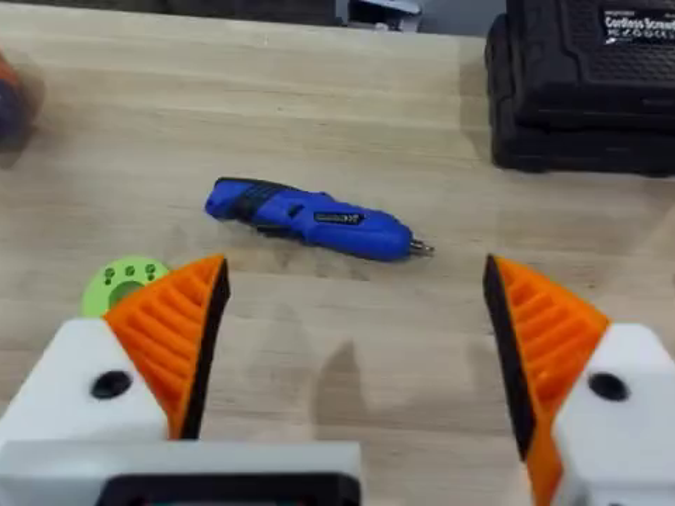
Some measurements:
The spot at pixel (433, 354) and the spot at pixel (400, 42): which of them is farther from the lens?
The spot at pixel (400, 42) is more distant.
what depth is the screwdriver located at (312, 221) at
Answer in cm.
It's about 48.7 centimeters away.
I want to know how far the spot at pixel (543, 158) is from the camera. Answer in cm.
Its depth is about 52.3 centimeters.
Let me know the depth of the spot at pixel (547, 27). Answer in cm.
Approximately 46.0 centimeters.
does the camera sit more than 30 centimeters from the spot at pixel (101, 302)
Yes.
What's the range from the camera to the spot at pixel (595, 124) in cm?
Somewhere near 48.2 centimeters.
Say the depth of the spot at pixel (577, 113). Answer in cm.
Around 46.6 centimeters.
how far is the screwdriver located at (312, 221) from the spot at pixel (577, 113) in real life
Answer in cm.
I get 26.5 centimeters.
